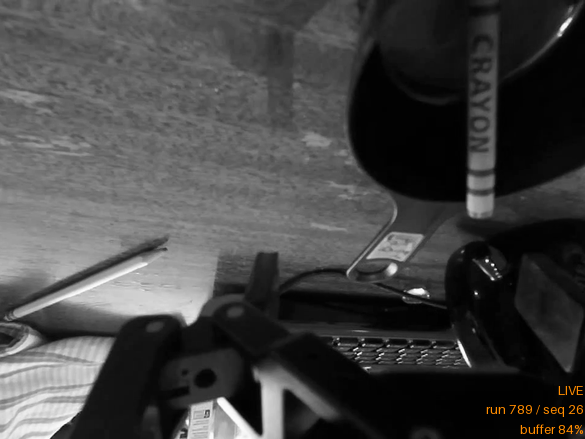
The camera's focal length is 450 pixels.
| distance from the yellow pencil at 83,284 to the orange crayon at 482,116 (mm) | 253 |
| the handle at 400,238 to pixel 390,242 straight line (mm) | 5 |
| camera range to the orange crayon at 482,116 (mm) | 124 |
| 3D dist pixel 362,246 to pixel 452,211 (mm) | 107 |
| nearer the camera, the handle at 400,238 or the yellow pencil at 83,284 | handle |
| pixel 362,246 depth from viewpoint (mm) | 255 |
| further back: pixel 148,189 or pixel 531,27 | pixel 148,189 |
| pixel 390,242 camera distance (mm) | 172 |
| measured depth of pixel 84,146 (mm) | 182 |
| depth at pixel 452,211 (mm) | 150 |
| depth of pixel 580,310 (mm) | 121 |
